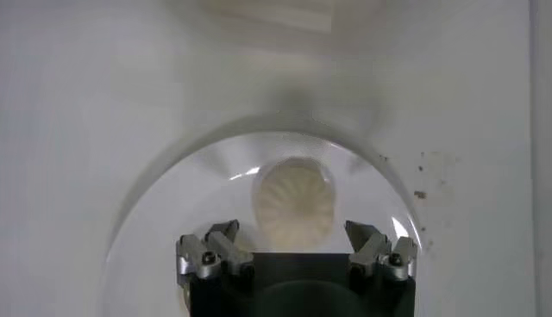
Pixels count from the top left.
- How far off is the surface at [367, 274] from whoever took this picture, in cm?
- 14.4 centimeters
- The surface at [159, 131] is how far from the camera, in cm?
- 27.6 centimeters
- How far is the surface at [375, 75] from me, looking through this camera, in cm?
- 30.9 centimeters
